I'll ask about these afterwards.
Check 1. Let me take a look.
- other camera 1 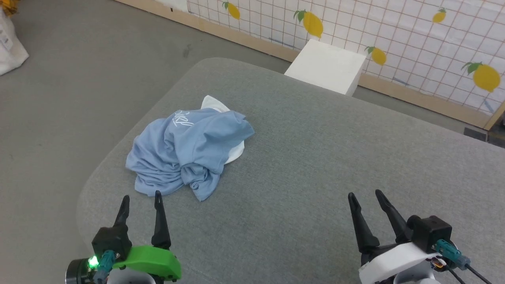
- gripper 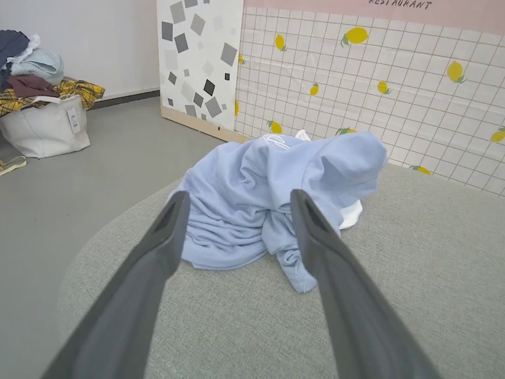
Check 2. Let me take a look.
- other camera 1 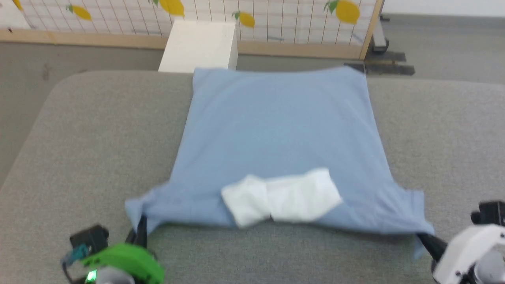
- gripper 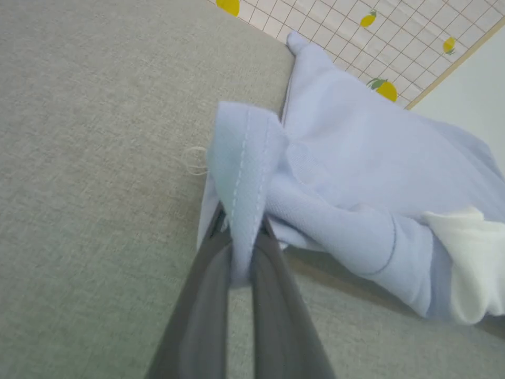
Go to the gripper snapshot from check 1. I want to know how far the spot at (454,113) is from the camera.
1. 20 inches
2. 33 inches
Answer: 2
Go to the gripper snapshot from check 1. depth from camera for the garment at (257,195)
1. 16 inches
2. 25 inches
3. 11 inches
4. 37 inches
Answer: 3
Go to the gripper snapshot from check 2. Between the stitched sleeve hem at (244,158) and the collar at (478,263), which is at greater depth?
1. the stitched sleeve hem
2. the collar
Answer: 2
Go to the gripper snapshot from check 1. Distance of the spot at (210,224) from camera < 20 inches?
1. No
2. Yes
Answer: 2
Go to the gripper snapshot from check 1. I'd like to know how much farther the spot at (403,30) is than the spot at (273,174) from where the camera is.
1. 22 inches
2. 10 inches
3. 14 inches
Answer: 1
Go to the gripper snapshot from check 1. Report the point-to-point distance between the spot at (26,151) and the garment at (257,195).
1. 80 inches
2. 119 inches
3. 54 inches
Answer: 3
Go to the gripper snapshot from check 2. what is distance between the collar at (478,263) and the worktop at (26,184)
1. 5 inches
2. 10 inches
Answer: 2
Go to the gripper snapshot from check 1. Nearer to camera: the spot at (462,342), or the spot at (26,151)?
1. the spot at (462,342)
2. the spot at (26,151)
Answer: 1
